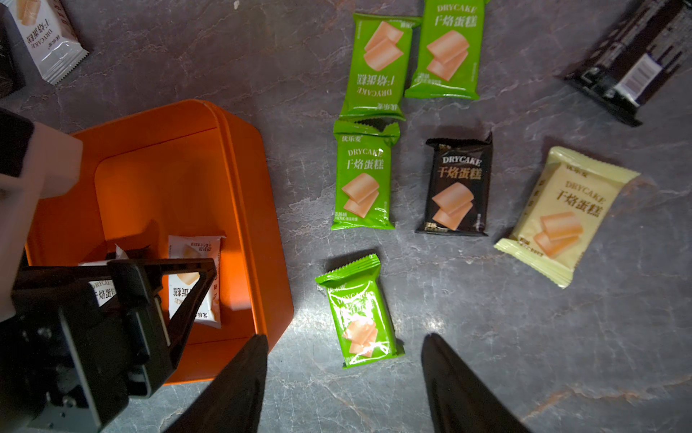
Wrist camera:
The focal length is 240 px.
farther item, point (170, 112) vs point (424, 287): point (424, 287)
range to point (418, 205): 20 cm
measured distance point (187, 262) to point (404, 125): 19 cm
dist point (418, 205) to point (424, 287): 7 cm
